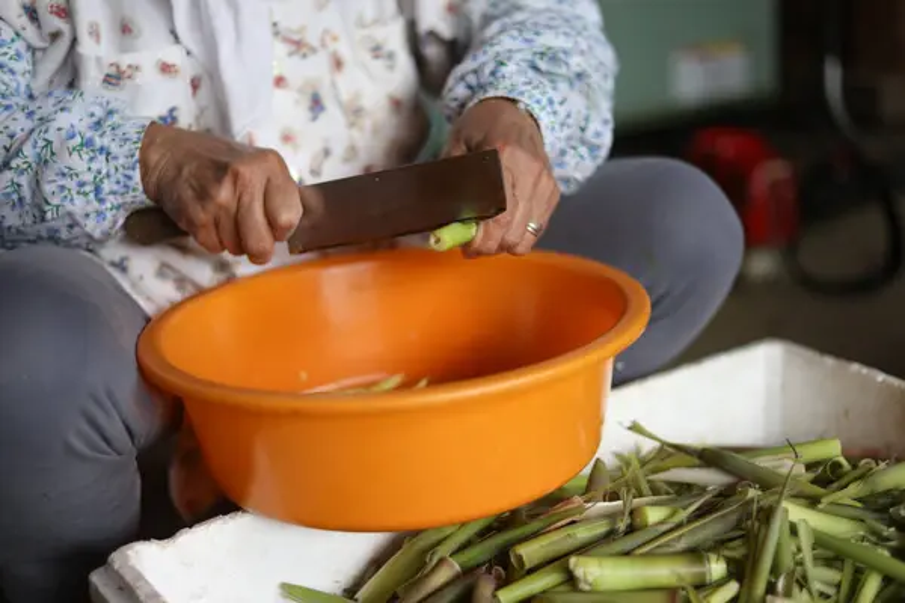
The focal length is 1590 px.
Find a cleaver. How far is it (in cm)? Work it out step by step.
Position in the image: (374, 204)
Edges: (130, 237), (504, 186)
Size in pixels = sqrt((504 - 130)^2 + (237 - 186)^2) = 377 px
True size: about 28.8 cm
Depth = focal length * true size / size in pixels = 1590 * 28.8 / 377 = 121.5 cm
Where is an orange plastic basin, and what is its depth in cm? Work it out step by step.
Position in the image: (411, 436)
Edges: (153, 382), (637, 336)
Size in pixels = sqrt((637 - 153)^2 + (382 - 336)^2) = 486 px
True size: about 36.4 cm
Depth = focal length * true size / size in pixels = 1590 * 36.4 / 486 = 119.1 cm
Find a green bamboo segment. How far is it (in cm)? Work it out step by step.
Position in the image: (738, 466)
Edges: (629, 428), (843, 498)
Size in pixels = sqrt((843 - 629)^2 + (498 - 428)^2) = 225 px
True size: about 17.8 cm
Depth = focal length * true size / size in pixels = 1590 * 17.8 / 225 = 125.8 cm
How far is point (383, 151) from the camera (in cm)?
143.9
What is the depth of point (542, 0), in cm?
147.1
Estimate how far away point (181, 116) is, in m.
1.354
